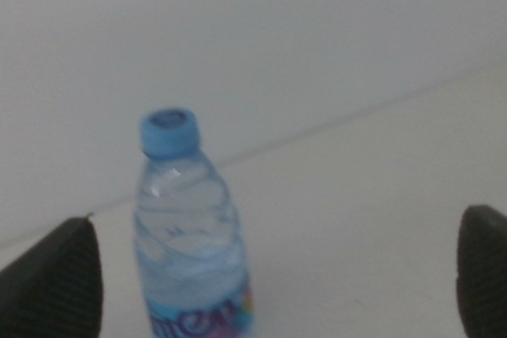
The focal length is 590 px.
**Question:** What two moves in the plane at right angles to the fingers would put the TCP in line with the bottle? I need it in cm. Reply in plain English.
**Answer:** Getting the TCP in line with the bottle takes 4.3 cm left and 13.2 cm down.

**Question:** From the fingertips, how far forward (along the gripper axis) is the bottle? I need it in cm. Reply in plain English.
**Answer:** Along where the gripper points, the separation between its tips and the bottle is 17.6 cm.

